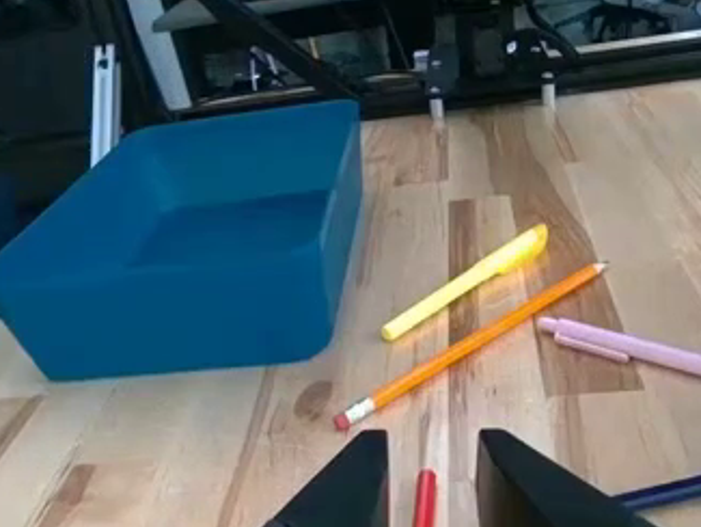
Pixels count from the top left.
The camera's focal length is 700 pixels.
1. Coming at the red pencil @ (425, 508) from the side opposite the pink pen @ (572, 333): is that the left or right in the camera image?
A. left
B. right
A. left
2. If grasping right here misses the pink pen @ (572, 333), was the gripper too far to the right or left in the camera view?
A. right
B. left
B. left
